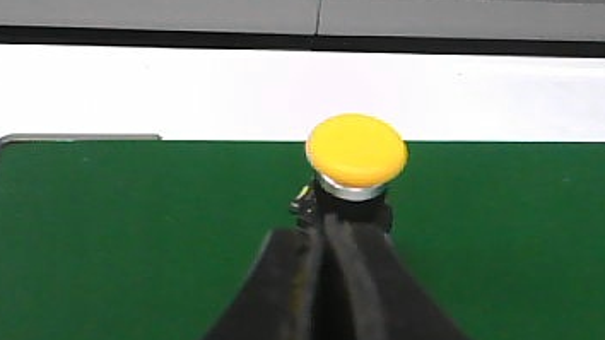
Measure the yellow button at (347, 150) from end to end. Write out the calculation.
Real size ≈ 3.8 cm
Endpoints: (306, 150), (405, 150)
Size in the image = 405 - 306 = 99 px
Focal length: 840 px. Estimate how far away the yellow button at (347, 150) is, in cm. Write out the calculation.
Depth = focal length × real size / size in the image = 840 × 3.8 / 99 = 32.2 cm
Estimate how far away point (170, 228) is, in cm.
37.4
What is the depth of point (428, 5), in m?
0.603
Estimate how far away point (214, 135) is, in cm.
53.0
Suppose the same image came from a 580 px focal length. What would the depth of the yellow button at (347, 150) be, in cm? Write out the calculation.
Depth = focal length × real size / size in the image = 580 × 3.8 / 99 = 22.3 cm
